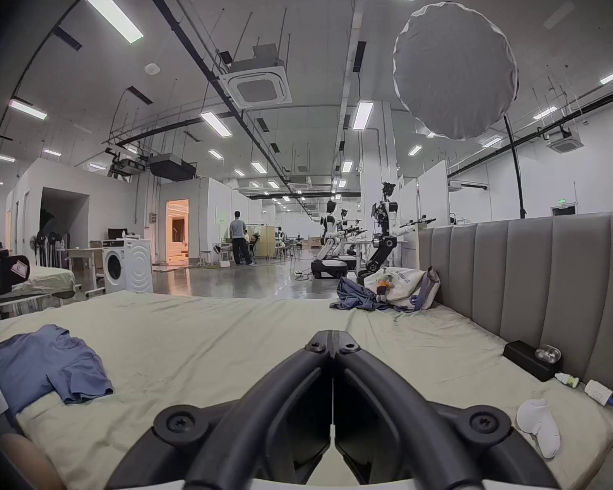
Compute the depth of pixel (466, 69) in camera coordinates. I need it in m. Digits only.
0.67

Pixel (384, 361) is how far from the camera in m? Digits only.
0.47

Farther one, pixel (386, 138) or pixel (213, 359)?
pixel (386, 138)

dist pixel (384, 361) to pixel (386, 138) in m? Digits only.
6.92

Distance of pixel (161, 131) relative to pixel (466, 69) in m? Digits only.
6.33

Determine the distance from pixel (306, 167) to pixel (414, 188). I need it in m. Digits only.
5.53

